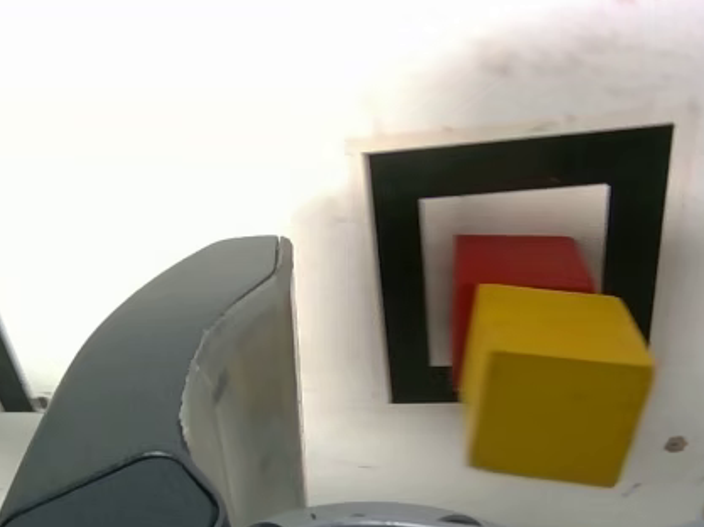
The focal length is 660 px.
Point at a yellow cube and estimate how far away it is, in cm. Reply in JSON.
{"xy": [557, 364], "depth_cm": 16.4}
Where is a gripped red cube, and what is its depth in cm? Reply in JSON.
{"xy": [547, 262], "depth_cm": 21.2}
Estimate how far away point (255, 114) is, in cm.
22.8
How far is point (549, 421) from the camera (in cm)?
17.2
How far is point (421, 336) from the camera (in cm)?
25.8
